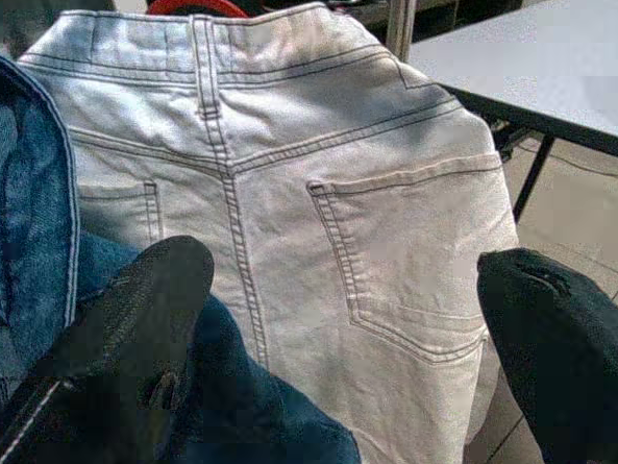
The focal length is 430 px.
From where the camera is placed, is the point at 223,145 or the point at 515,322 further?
the point at 223,145

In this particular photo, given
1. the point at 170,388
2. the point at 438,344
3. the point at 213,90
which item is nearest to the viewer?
the point at 170,388

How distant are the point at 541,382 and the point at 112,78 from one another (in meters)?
0.249

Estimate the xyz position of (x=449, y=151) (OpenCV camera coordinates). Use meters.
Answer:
(0.089, -0.051, 0.267)

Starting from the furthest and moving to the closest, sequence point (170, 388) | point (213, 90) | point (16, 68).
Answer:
1. point (213, 90)
2. point (16, 68)
3. point (170, 388)

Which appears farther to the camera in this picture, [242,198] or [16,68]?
[242,198]

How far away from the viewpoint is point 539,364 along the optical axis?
7.7 cm

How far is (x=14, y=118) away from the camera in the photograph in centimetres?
15.5

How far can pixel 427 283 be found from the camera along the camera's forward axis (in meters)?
0.313

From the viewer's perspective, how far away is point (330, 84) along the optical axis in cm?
24.2

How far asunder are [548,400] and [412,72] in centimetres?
20.7

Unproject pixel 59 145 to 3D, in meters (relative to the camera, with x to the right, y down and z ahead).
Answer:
(-0.088, -0.031, 0.148)

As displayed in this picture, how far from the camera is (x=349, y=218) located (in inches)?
11.34

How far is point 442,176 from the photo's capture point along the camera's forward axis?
0.902ft

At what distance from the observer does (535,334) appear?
0.257ft

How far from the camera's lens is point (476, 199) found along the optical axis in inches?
11.23

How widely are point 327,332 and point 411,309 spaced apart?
0.229ft

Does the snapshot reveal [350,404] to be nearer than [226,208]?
No

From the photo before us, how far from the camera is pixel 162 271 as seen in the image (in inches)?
3.08

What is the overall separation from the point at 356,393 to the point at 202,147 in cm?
25.6

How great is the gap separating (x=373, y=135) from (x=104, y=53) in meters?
0.160

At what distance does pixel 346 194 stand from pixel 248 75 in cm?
9.4

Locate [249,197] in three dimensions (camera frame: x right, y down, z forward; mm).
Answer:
(-38, -22, 272)
